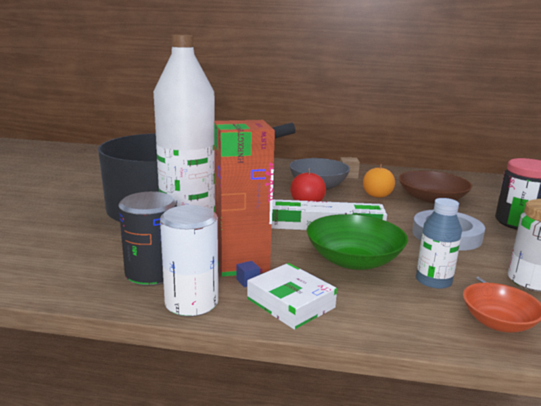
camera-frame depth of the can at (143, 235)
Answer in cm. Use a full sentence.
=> From the viewpoint of this photo, the can at (143, 235) is 62.7 cm away.
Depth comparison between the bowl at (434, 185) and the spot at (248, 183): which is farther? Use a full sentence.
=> Of the bowl at (434, 185) and the spot at (248, 183), the camera is farther from the bowl at (434, 185).
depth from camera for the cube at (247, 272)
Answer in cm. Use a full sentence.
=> The cube at (247, 272) appears at a camera distance of 65.6 cm.
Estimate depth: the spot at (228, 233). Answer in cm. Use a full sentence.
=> Relative to the camera, the spot at (228, 233) sits at a depth of 66.4 cm.
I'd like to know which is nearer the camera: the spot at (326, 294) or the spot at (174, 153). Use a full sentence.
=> In the depth comparison of the spot at (326, 294) and the spot at (174, 153), the closer one is the spot at (326, 294).
